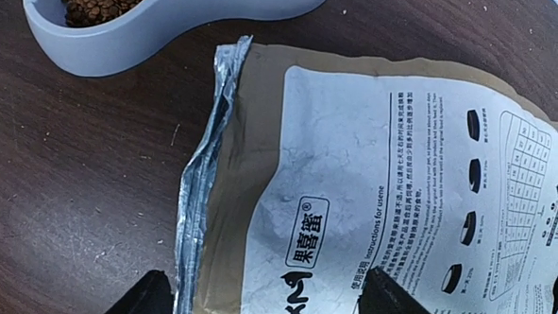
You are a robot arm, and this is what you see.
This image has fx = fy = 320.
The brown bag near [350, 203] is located seven centimetres from the end effector's fingertips.
